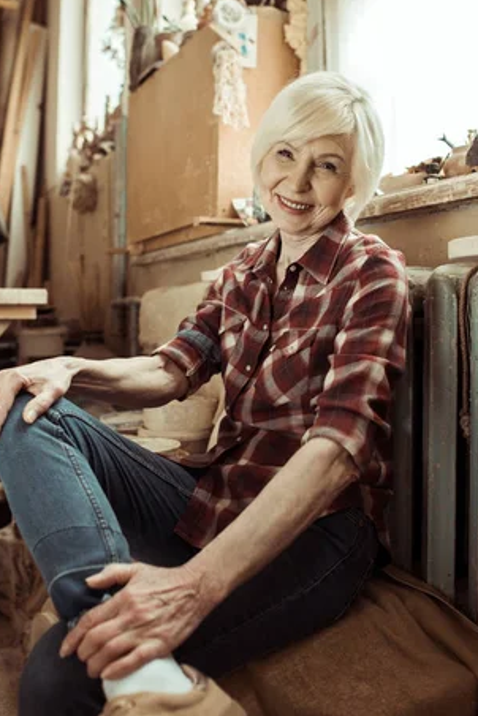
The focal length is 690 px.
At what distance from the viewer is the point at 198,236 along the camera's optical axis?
3.09 m

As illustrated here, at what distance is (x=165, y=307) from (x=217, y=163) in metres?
0.64

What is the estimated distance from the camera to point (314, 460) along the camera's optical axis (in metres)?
1.04

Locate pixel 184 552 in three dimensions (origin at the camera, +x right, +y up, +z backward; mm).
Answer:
(-103, -365, -1321)

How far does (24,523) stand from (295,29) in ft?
7.47

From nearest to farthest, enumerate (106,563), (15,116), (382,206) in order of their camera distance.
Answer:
(106,563), (382,206), (15,116)

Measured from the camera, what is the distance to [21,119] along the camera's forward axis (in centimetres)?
645

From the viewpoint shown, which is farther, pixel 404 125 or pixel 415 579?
pixel 404 125

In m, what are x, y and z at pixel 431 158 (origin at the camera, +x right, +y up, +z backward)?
(0.52, 0.54, -1.87)

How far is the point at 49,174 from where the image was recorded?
6.38 metres

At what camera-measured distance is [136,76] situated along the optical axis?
3707 millimetres

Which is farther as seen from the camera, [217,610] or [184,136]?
[184,136]

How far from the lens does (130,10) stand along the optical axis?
392 centimetres

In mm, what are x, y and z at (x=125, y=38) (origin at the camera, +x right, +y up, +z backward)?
(-727, 2055, -4316)

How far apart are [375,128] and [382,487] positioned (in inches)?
27.6

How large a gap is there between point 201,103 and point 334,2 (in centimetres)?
69

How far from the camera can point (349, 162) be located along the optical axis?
4.47 feet

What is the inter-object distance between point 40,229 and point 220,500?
564 cm

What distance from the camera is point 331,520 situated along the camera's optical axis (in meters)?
1.19

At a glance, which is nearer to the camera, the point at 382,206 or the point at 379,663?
the point at 379,663

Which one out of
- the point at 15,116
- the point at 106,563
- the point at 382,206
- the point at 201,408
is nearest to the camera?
the point at 106,563

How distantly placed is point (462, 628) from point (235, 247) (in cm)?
199

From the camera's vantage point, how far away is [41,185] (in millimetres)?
6681
